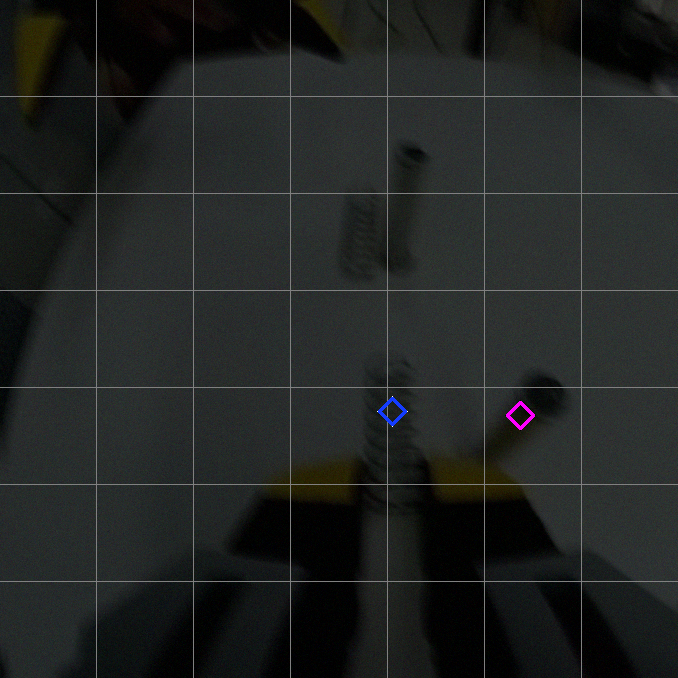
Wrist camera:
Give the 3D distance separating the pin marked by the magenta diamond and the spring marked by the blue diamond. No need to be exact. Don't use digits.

two inches

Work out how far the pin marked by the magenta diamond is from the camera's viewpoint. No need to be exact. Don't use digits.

three inches

